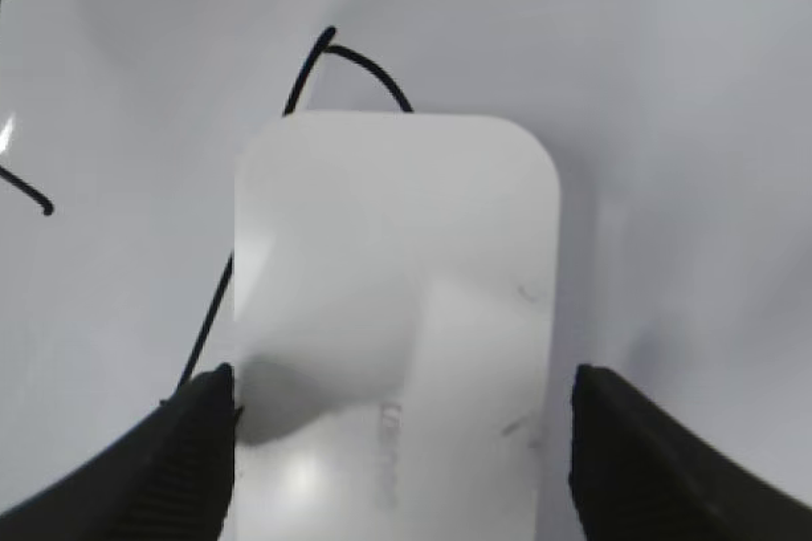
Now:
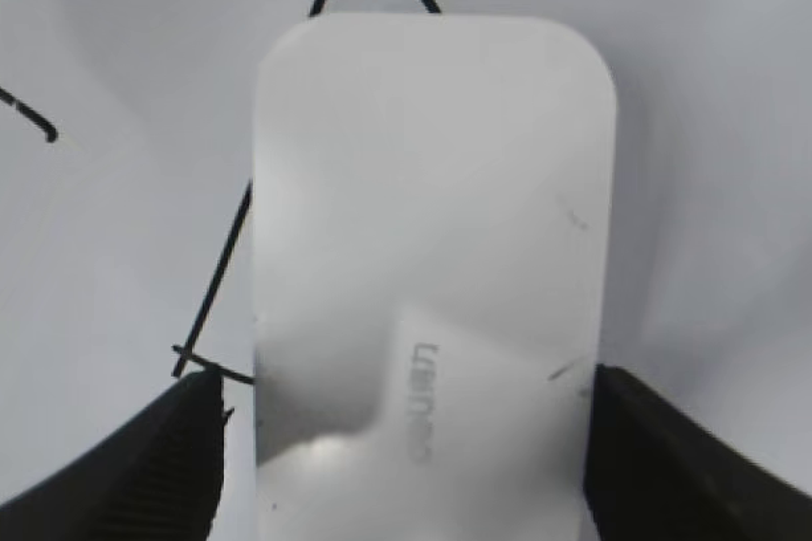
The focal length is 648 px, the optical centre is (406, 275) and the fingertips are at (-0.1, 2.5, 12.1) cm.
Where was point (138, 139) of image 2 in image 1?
[129, 212]
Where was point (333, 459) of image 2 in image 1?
[306, 503]
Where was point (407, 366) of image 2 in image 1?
[374, 423]
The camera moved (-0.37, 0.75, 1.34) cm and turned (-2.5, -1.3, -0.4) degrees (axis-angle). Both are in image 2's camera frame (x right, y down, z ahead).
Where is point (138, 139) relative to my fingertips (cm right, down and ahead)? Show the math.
In image 1: (129, 212)
Lens distortion: small
With the camera's turn undone = (129, 212) rotated by (2.5, 1.3, 0.4) degrees = (145, 182)
Disparity in y = 182 - 139 = 43 px
Pixels from centre = 182 - 275 = -93 px
Depth = (focal length * move down - pixels from centre * move ahead) / disparity = (648 * 0.75 - (-93) * 1.34) / 43 = (486 - (-124.62)) / 43 = 610.62 / 43 = 14.2 cm
Right of the camera = (x - centre x) * depth / focal length = (138 - 406) * 14.2 / 648 = -5.9 cm
Down from the camera = (y - centre y) * depth / focal length = (139 - 275) * 14.2 / 648 = -3.0 cm
From the fingertips = (right, down, depth) - fingertips = (-5.9, -3.0, 14.2) - (-0.1, 2.5, 12.1) = (-5.8, -5.5, 2.1) cm
Between the fingers? no
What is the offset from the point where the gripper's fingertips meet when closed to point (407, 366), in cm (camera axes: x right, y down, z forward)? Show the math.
In image 1: (374, 423)
Lens distortion: small
With the camera's turn undone = (374, 423) rotated by (2.5, 1.3, 0.4) degrees = (388, 393)
Disparity in y = 393 - 366 = 27 px
Pixels from centre = 393 - 275 = 118 px
Depth = (focal length * move down - pixels from centre * move ahead) / disparity = (648 * 0.75 - 118 * 1.34) / 27 = (486 - 158.12) / 27 = 327.88 / 27 = 12.1 cm
Right of the camera = (x - centre x) * depth / focal length = (407 - 406) * 12.1 / 648 = 0.0 cm
Down from the camera = (y - centre y) * depth / focal length = (366 - 275) * 12.1 / 648 = 1.7 cm
From the fingertips = (right, down, depth) - fingertips = (0.0, 1.7, 12.1) - (-0.1, 2.5, 12.1) = (0.1, -0.8, 0.0) cm
Between the fingers? yes
